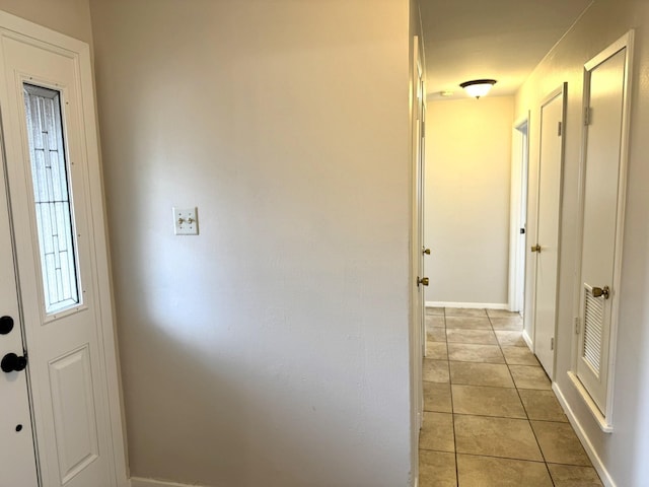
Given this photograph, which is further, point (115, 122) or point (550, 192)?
point (550, 192)

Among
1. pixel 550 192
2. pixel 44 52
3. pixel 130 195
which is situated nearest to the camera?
pixel 44 52

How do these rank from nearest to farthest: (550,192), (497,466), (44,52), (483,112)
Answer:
(44,52) < (497,466) < (550,192) < (483,112)

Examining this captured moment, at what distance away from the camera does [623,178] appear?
1871 mm

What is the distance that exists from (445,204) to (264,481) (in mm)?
3813

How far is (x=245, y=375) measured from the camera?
75.5 inches

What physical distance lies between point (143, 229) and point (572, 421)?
2.62 metres

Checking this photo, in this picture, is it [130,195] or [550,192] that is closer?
[130,195]

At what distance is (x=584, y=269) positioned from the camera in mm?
2381

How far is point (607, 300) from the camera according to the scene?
206 centimetres

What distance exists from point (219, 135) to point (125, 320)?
0.96 meters

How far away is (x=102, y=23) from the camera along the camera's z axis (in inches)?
73.4

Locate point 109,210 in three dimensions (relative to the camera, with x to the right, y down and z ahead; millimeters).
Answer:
(-960, -147, 1966)

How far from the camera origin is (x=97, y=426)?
1.94 metres

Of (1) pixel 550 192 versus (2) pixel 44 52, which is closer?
(2) pixel 44 52

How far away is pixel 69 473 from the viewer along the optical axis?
5.89 ft

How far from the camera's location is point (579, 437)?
2480 millimetres

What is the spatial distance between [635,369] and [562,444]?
90 centimetres

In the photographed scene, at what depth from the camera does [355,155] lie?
5.51 feet

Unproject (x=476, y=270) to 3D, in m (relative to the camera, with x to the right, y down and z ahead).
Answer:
(1.75, 0.31, 5.09)

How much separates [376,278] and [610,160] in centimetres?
127

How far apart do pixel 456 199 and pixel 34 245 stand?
4.29 meters

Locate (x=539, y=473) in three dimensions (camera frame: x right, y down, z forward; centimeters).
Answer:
(109, 116, 223)
